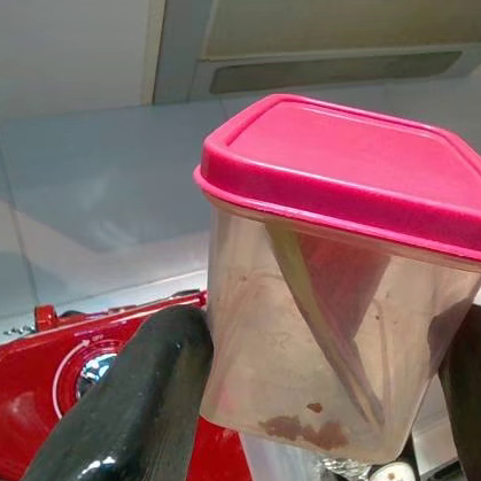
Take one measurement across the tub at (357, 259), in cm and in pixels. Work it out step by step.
True size: about 9.0 cm
Opposite edges: (314, 451), (389, 117)
Apparent size = sqrt((389 - 314)^2 + (451 - 117)^2) = 342 px
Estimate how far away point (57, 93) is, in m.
0.527
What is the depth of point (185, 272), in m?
0.592
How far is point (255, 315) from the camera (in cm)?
9.3
